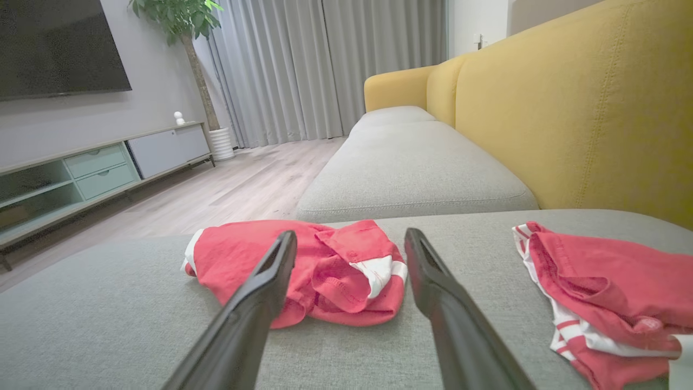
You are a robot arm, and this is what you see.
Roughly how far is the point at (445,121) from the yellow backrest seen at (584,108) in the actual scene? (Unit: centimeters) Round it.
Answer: That's roughly 119 cm.
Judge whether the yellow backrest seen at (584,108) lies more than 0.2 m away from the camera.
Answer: yes
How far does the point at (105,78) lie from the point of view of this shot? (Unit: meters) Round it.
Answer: About 2.07 m.
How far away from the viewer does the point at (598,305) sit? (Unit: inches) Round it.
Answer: Somewhere near 7 in.
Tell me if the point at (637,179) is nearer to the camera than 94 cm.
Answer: yes
